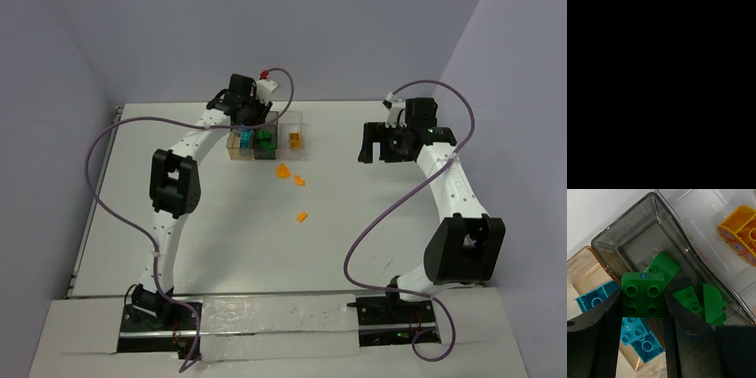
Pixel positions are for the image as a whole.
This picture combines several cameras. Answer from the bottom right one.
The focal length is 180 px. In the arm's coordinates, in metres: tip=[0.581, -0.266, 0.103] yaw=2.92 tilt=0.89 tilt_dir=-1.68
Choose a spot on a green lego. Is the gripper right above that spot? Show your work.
Green lego: at (643, 294)
Where the gripper would land: (643, 290)
Offset right in the picture: about 0.003 m
Offset up in the picture: about 0.000 m
Picture right, in the arm's axes = (cos(yaw), sin(yaw)) = (cos(2.92), sin(2.92)) = (-0.976, 0.220)
Picture up, in the arm's axes = (-sin(yaw), cos(yaw)) = (-0.220, -0.976)
Move = offset right * picture right + offset up * picture up = 0.003 * (-0.976, 0.220) + 0.000 * (-0.220, -0.976) = (-0.003, 0.001) m
Target = tip + move = (0.581, -0.266) + (-0.003, 0.001) = (0.578, -0.265) m
Length of the move = sqrt((-0.003)^2 + 0.001^2) = 0.003 m
Lined up (within 0.02 m)? 0.003 < 0.02, so yes
